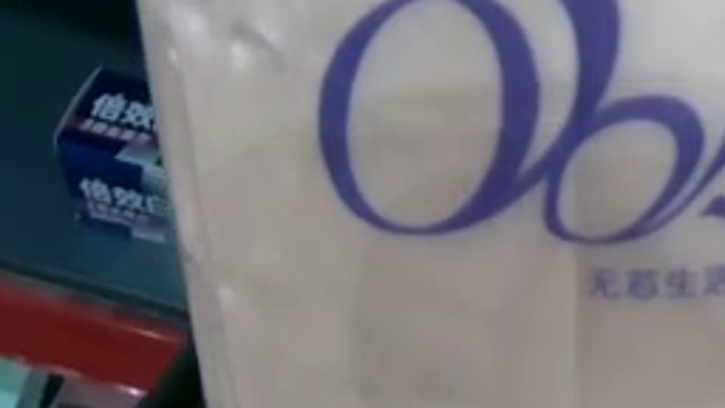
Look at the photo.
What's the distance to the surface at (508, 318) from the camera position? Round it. 6 cm
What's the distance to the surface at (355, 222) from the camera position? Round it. 6 cm
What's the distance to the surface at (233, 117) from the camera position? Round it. 7 cm
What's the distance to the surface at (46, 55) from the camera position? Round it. 50 cm
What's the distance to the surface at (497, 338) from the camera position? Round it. 6 cm
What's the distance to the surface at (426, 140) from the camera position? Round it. 6 cm
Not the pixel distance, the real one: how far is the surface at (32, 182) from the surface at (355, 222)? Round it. 41 cm
